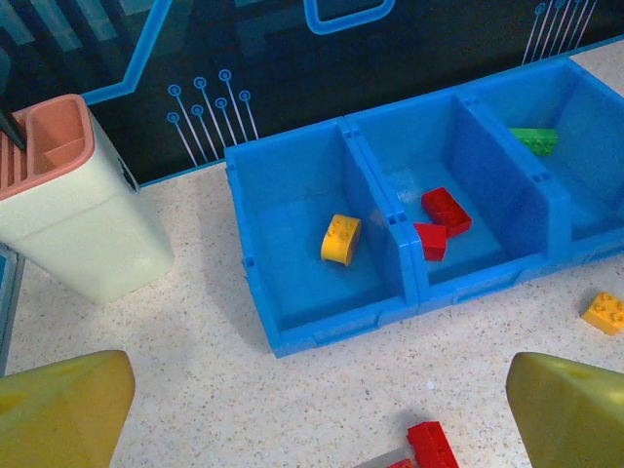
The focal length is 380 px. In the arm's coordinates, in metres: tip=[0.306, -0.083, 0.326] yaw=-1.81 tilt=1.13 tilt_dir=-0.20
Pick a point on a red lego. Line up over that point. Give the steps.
Red lego: pixel (439, 202)
Going straight down, the gripper lands: below the picture
Gap right in the picture ~ 0.130 m
Gap up in the picture ~ 0.302 m
Picture right, in the arm's axes = (cos(yaw), sin(yaw)) = (cos(-1.81), sin(-1.81)) = (-0.237, -0.972)
Picture up, in the arm's axes = (-sin(yaw), cos(yaw)) = (0.972, -0.237)
Move = gap right * picture right + gap up * picture up = 0.130 * (-0.237, -0.972) + 0.302 * (0.972, -0.237) = (0.263, -0.198) m
Target = tip + move = (0.306, -0.083) + (0.263, -0.198) = (0.569, -0.281) m
Length of the move = sqrt(0.263**2 + (-0.198)**2) = 0.329 m
Lined up already (within 0.02 m)? 0.329 >= 0.02, so no
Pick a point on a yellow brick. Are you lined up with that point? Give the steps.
Yellow brick: pixel (605, 312)
Going straight down, the gripper lands: below the picture
Gap right in the picture ~ 0.267 m
Gap up in the picture ~ 0.144 m
Picture right, in the arm's axes = (cos(yaw), sin(yaw)) = (cos(-1.81), sin(-1.81)) = (-0.237, -0.972)
Picture up, in the arm's axes = (-sin(yaw), cos(yaw)) = (0.972, -0.237)
Move = gap right * picture right + gap up * picture up = 0.267 * (-0.237, -0.972) + 0.144 * (0.972, -0.237) = (0.077, -0.294) m
Target = tip + move = (0.306, -0.083) + (0.077, -0.294) = (0.383, -0.377) m
Length of the move = sqrt(0.077**2 + (-0.294)**2) = 0.304 m
Lined up (within 0.02 m)? 0.304 >= 0.02, so no
